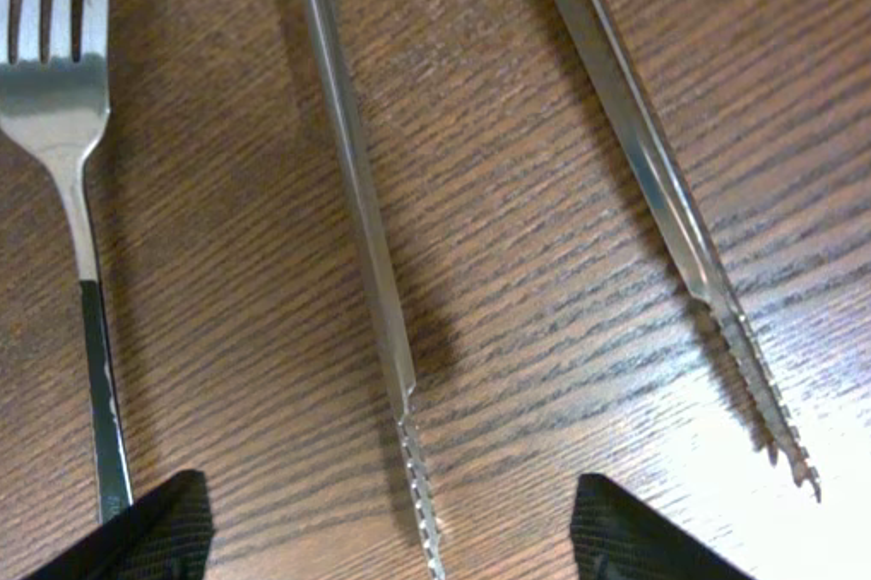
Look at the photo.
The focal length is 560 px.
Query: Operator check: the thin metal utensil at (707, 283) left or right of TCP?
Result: right
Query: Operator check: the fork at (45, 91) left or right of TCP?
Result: left
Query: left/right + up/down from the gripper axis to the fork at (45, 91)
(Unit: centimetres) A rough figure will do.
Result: left 7 centimetres / up 6 centimetres
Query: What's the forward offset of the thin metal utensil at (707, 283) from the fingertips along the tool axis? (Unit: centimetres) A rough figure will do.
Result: 4 centimetres
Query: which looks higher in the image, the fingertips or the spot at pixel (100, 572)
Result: the fingertips
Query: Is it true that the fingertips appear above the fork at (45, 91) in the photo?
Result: no
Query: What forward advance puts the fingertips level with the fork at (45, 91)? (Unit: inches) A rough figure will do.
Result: 2 inches
